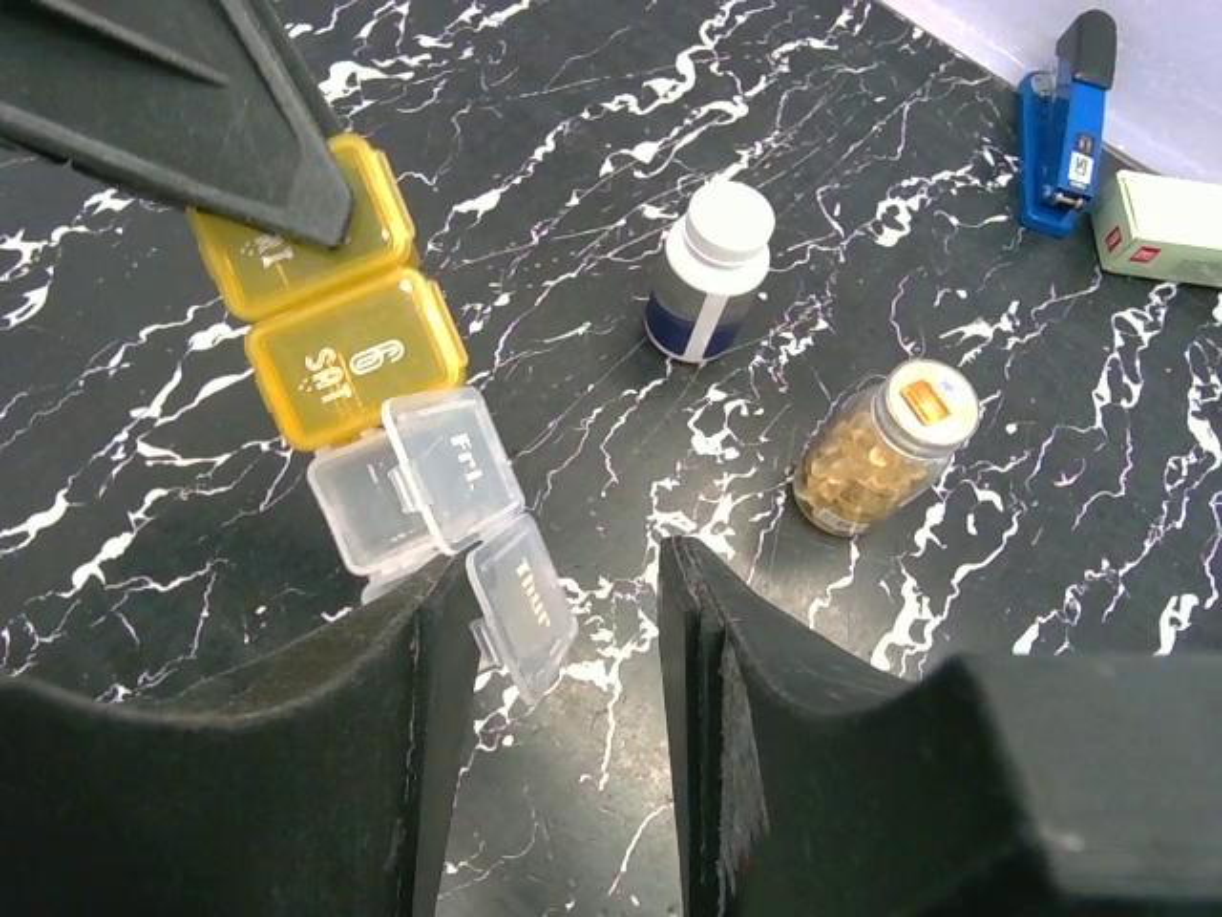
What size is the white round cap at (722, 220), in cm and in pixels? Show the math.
True size ≈ 3.8 cm
Edge pixels: (688, 209), (769, 236)
Apparent size = √((769 - 688)² + (236 - 209)²) = 85 px
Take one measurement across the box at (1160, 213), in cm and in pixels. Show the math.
True size ≈ 6.0 cm
Edge pixels: (1153, 277), (1165, 178)
Apparent size = √((1165 - 1153)² + (277 - 178)²) = 100 px
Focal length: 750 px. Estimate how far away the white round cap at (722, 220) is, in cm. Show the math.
Depth = focal length × true size / apparent size = 750 × 3.8 / 85 = 33.5 cm
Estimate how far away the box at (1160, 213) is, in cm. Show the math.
Depth = focal length × true size / apparent size = 750 × 6.0 / 100 = 45.0 cm
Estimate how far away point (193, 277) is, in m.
0.383
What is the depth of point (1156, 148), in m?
0.533
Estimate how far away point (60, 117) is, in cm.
13.9
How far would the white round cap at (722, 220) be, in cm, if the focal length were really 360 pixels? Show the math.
Depth = focal length × true size / apparent size = 360 × 3.8 / 85 = 16.1 cm
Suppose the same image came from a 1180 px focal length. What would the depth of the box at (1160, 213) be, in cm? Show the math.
Depth = focal length × true size / apparent size = 1180 × 6.0 / 100 = 70.8 cm
